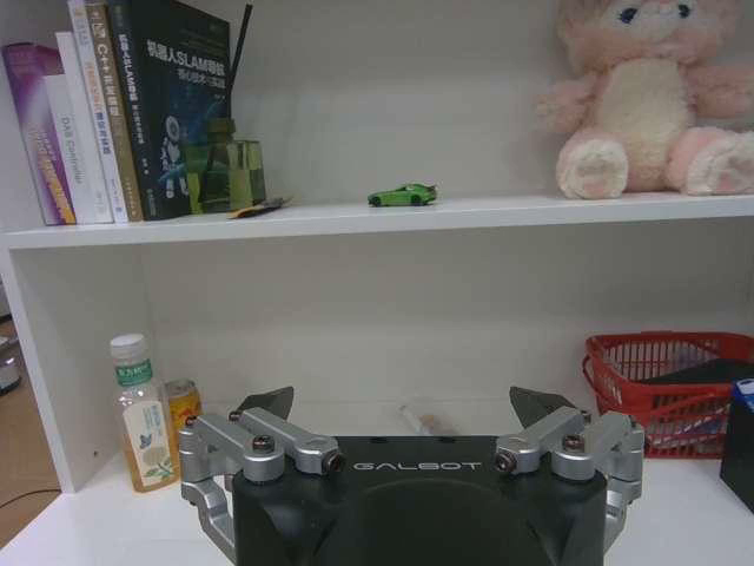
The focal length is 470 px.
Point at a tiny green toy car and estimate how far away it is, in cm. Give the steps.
Location: (409, 195)
Endpoints: (370, 196), (436, 194)
Apparent size = sqrt((436 - 370)**2 + (196 - 194)**2) = 66 px
Real size ~ 7.8 cm
Depth = focal length * real size / apparent size = 470 * 7.8 / 66 = 55.5 cm
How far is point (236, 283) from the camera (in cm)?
76.3
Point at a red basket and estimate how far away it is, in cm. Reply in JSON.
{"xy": [681, 418], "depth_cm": 57.6}
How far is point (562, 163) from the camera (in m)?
0.511
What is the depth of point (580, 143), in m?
0.494
